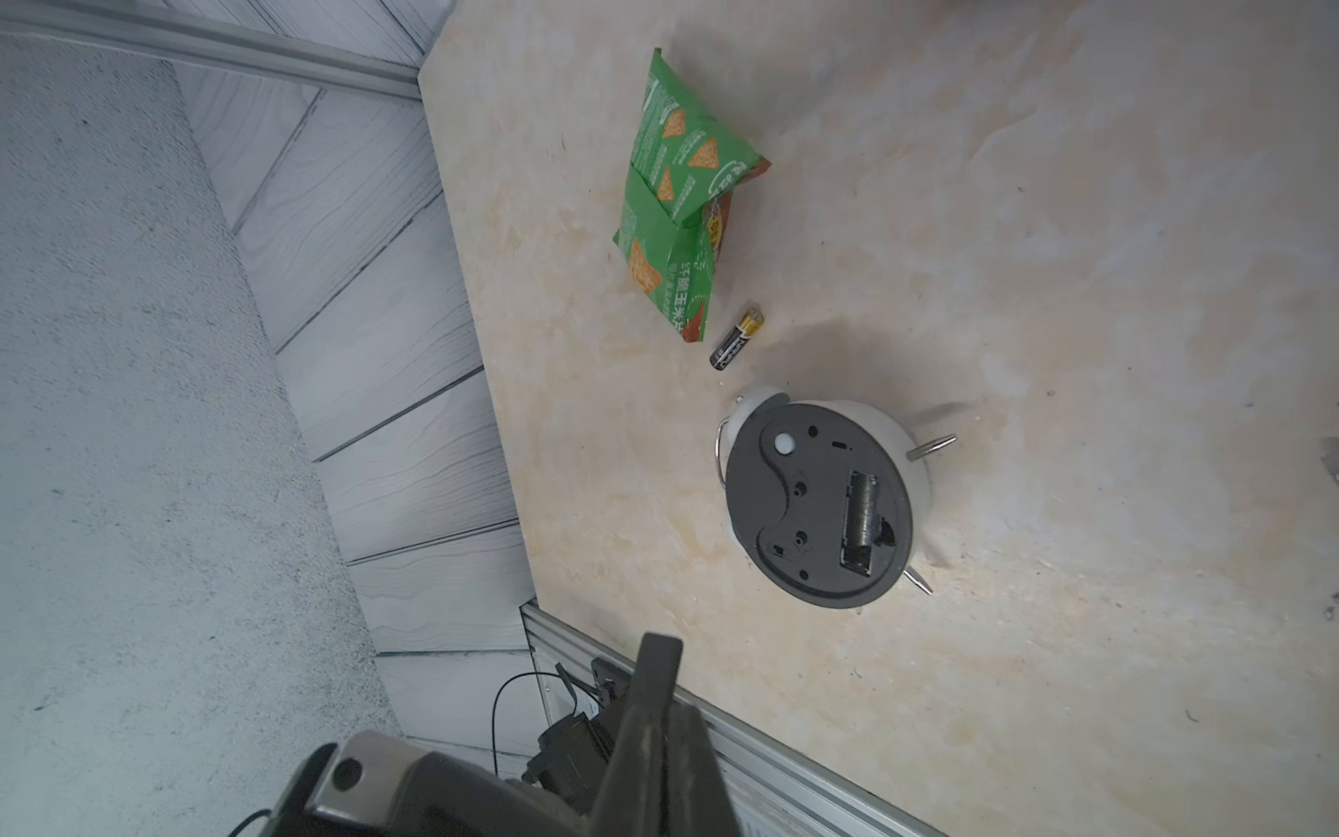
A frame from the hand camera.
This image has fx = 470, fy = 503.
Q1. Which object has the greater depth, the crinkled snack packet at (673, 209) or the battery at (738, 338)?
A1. battery

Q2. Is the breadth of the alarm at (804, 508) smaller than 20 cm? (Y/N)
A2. Y.

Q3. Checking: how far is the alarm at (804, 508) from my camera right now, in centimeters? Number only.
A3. 28.1

